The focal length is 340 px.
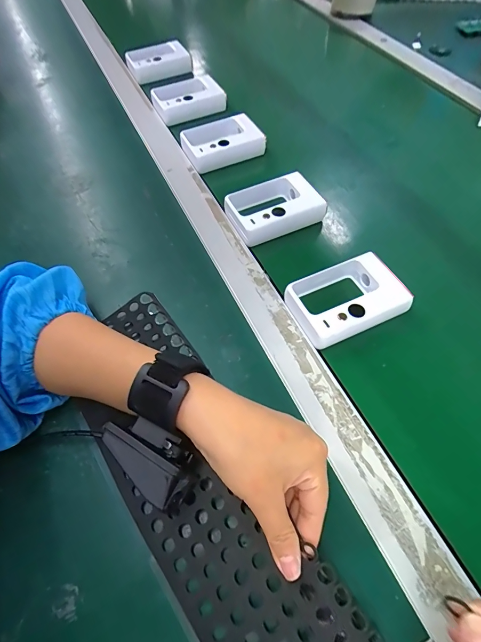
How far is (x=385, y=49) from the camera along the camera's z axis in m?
0.586

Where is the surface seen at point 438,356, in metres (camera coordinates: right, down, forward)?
(0.420, 0.077, 0.743)

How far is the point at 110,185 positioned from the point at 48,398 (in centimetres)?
27.6

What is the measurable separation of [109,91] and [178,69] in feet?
0.586

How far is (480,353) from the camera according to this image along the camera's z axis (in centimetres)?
70.7

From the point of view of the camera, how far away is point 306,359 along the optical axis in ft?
0.976

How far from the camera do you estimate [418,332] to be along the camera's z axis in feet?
2.494

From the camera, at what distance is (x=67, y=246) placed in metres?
0.360

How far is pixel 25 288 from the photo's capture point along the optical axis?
0.227m

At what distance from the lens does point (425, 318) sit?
0.749 m

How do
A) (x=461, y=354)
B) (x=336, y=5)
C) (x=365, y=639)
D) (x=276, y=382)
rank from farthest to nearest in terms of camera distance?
(x=461, y=354), (x=336, y=5), (x=276, y=382), (x=365, y=639)

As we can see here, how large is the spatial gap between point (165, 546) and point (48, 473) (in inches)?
4.07

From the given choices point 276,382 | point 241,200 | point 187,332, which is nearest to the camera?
point 276,382

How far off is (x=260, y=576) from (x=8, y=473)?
0.632 feet

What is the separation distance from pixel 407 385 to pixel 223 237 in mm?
603

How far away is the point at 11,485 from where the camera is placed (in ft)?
0.782

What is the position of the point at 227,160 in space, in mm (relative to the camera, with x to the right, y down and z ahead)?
(-17, -201, 435)

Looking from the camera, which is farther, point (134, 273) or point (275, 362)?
point (134, 273)

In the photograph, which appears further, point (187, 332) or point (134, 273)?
point (134, 273)

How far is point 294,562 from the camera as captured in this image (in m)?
0.199

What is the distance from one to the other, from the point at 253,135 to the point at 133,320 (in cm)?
28.5

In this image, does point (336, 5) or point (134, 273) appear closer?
point (134, 273)

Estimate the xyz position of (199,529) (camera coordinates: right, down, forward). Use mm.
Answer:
(-28, 139, 223)
